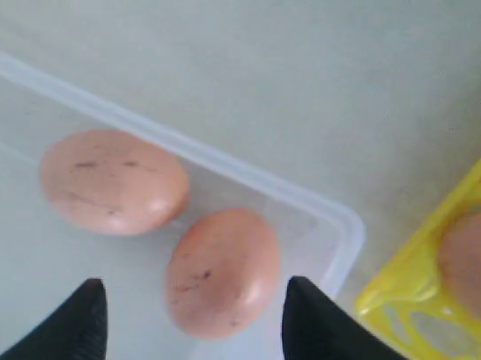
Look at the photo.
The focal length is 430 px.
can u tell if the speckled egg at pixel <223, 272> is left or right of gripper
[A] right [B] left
[A] right

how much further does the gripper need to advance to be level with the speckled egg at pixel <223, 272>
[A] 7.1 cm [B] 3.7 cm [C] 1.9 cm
[B] 3.7 cm

